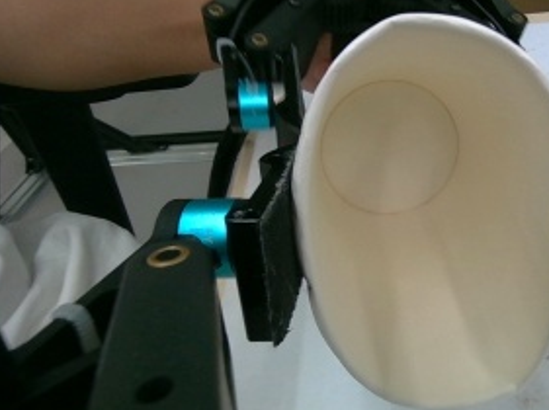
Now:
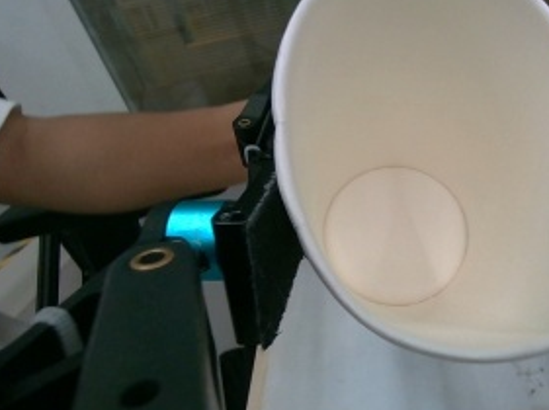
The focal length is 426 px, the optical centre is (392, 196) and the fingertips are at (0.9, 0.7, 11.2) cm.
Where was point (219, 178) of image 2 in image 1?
[189, 62]
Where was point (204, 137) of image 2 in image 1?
[169, 12]
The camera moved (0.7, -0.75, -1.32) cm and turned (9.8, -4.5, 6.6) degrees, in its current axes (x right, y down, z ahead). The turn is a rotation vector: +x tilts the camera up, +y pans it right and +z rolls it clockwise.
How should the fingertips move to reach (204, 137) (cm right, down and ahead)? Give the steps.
Same point in image 1: (169, 12)
Lens distortion: small, but the parallax is too slight for a reliable depth
Depth by eye ≈ 31.7 cm
Right of the camera = (x − centre x) × depth / focal length = (204 − 392) × 31.7 / 426 = -14.0 cm
Down from the camera = (y − centre y) × depth / focal length = (137 − 196) × 31.7 / 426 = -4.4 cm
From the fingertips = (right, down, depth) − fingertips = (-14.0, -4.4, 31.7) − (0.9, 0.7, 11.2) = (-14.9, -5.1, 20.5) cm
Would closing now pinch that exact spot? no
